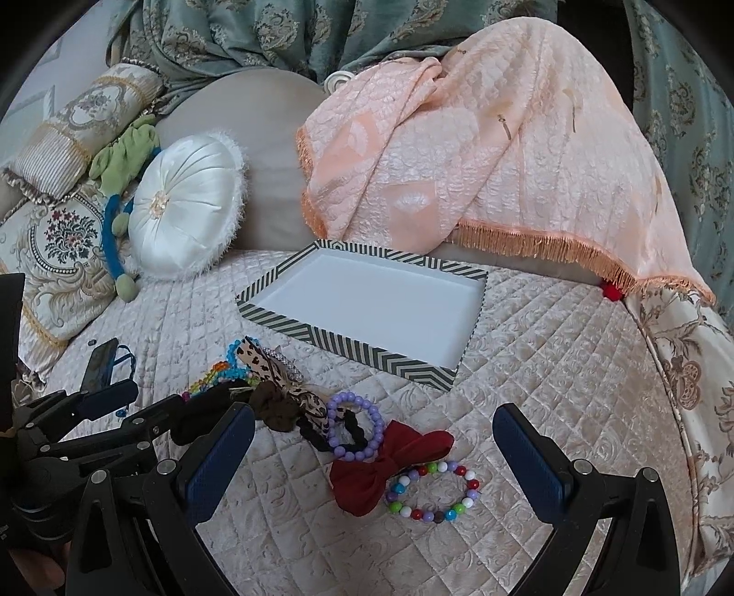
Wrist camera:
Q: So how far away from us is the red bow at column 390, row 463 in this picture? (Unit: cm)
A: 21.1 cm
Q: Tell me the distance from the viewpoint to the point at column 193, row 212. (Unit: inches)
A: 18.9 in
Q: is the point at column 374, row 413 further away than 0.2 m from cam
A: Yes
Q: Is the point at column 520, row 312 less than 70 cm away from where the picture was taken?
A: Yes
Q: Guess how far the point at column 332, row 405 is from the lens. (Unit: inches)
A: 10.1 in
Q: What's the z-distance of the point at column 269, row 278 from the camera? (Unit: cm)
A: 45.0 cm
